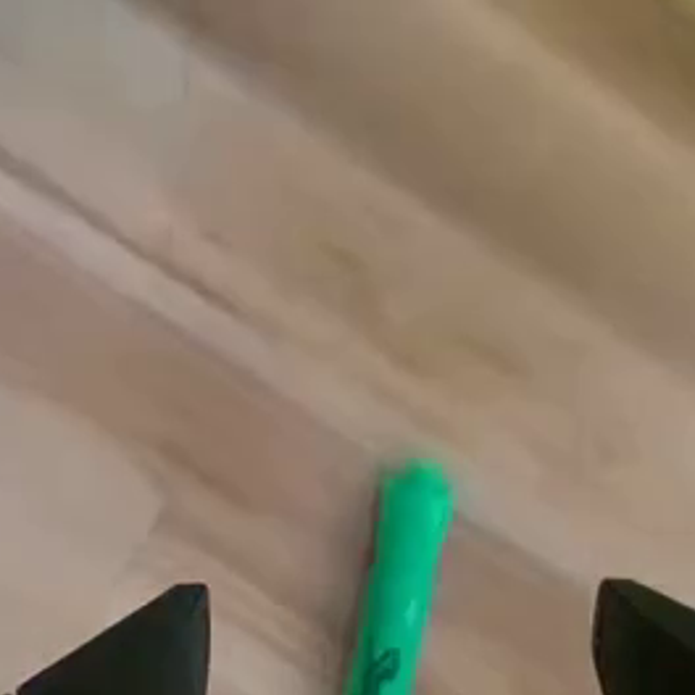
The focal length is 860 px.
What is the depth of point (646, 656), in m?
0.09
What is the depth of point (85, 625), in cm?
23.2
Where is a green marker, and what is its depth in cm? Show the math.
Position in the image: (377, 669)
Edge pixels: (348, 667), (415, 680)
Size in the image = sqrt((415 - 348)^2 + (680 - 667)^2) = 68 px
Physical size ≈ 1.8 cm
Depth = focal length * physical size / size in the image = 860 * 1.8 / 68 = 22.8 cm
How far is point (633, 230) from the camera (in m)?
0.20
